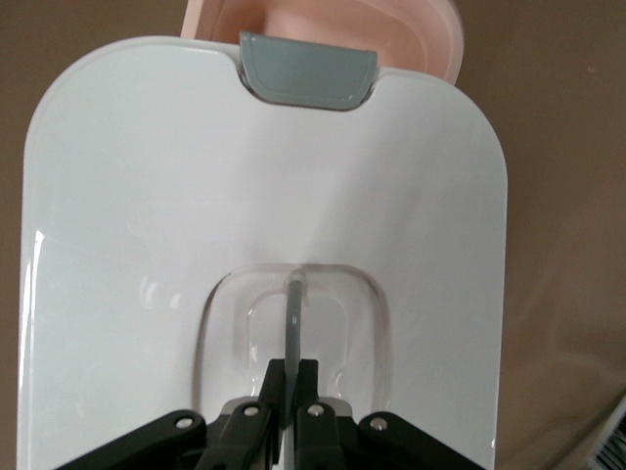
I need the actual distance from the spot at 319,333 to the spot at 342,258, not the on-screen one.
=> 40 millimeters
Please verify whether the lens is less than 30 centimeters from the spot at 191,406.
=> yes
